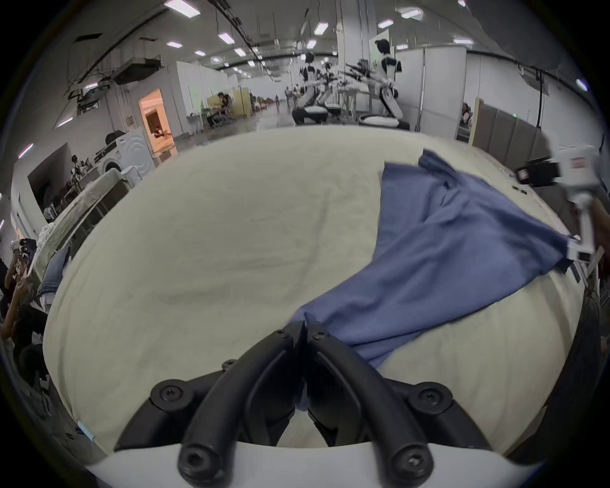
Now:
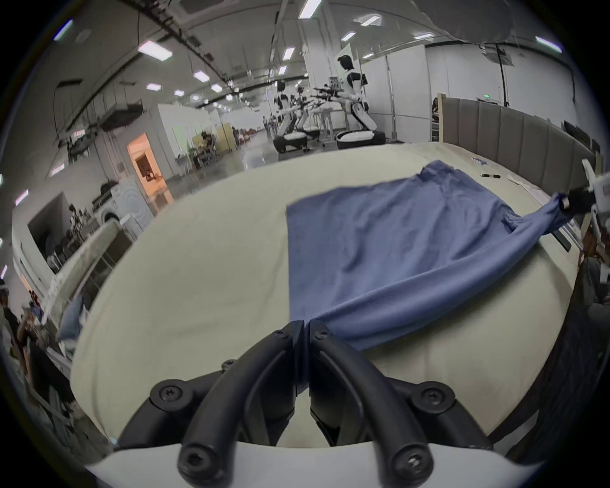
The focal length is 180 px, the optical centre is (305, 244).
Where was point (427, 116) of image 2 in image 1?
[456, 118]
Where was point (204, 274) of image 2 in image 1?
[210, 223]
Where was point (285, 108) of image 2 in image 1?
[310, 80]
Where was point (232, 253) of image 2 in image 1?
[252, 201]
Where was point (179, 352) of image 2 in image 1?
[162, 331]
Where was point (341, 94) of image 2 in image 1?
[373, 76]
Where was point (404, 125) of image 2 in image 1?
[430, 122]
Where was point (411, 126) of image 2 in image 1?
[437, 125]
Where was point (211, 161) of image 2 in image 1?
[224, 123]
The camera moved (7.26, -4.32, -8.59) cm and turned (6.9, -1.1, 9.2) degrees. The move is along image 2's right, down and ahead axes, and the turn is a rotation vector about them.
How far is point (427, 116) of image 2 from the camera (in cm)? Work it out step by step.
Same point in image 1: (456, 118)
Lens distortion: too large to triangulate
Depth ≈ 179.3 cm
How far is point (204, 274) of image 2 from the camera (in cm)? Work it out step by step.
Same point in image 1: (210, 223)
Lens distortion: too large to triangulate
Depth ≈ 35.0 cm
